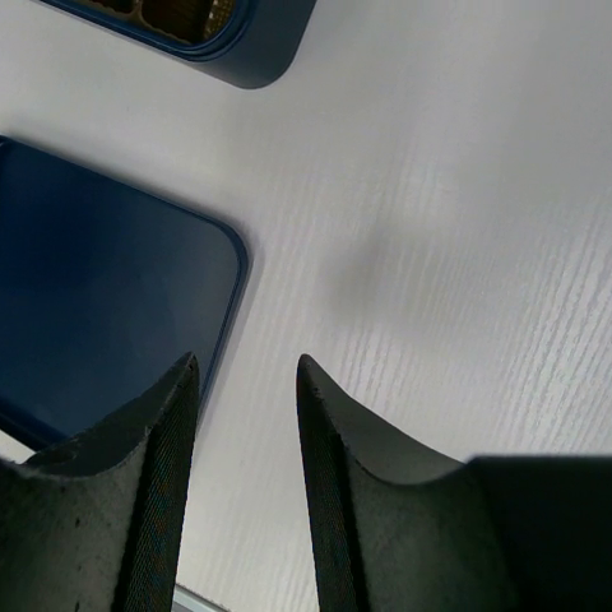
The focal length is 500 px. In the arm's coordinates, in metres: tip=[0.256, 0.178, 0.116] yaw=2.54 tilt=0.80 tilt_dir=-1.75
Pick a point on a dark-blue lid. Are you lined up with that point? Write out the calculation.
Dark-blue lid: at (91, 281)
Where the gripper would land, going straight down: (329, 312)
Gap right in the image ≈ -0.141 m
Gap up in the image ≈ 0.008 m
Image right, in the arm's axes = (cos(yaw), sin(yaw)) = (cos(2.54), sin(2.54)) = (-0.824, 0.566)
Image up, in the arm's axes = (-sin(yaw), cos(yaw)) = (-0.566, -0.824)
Move = gap right × image right + gap up × image up = -0.141 × (-0.824, 0.566) + 0.008 × (-0.566, -0.824) = (0.112, -0.086) m
Goal = tip + move = (0.256, 0.178) + (0.112, -0.086) = (0.368, 0.092) m
Distance to move = √(0.112² + (-0.086)²) = 0.141 m
Lined up (within 0.02 m)? 0.141 ≥ 0.02, so no
